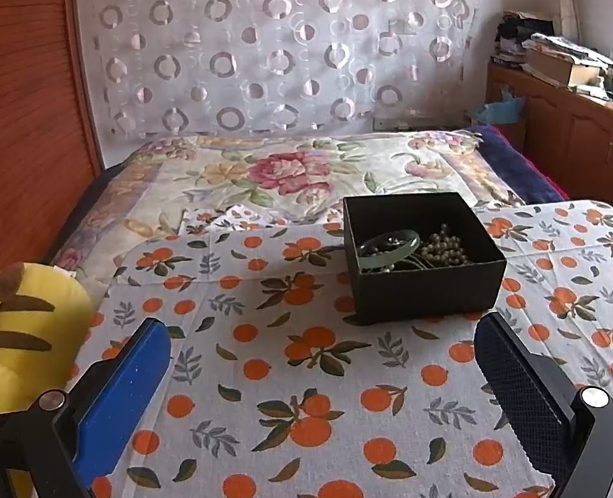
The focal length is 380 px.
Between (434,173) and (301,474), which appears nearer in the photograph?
(301,474)

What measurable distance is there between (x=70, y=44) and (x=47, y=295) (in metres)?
0.96

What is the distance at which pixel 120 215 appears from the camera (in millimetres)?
911

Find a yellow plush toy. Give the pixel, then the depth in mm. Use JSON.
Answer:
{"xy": [9, 342], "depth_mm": 389}

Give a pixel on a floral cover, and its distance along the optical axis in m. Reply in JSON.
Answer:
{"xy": [300, 175], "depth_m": 1.204}

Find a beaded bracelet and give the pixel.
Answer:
[442, 246]

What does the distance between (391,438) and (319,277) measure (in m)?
0.18

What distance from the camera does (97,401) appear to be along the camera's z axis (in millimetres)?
73

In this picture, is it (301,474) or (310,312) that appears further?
(310,312)

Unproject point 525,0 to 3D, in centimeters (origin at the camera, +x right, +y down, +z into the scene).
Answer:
(139.4, -155.4, 173.3)

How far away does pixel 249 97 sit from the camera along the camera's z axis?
2.05 metres

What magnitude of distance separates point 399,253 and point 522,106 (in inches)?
75.49

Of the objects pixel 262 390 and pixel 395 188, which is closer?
pixel 262 390

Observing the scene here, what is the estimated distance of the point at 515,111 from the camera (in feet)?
5.67

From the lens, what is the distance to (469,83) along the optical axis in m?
2.04

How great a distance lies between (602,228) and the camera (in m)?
0.40

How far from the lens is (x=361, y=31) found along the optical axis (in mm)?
1866

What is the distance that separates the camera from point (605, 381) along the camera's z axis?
230 mm

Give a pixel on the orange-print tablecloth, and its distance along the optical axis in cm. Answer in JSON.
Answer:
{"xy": [324, 410], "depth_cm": 25.5}

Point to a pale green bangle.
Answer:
[386, 246]

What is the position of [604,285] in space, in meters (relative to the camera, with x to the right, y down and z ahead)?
(0.321, 0.049, 0.319)

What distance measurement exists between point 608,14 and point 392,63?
1.35m
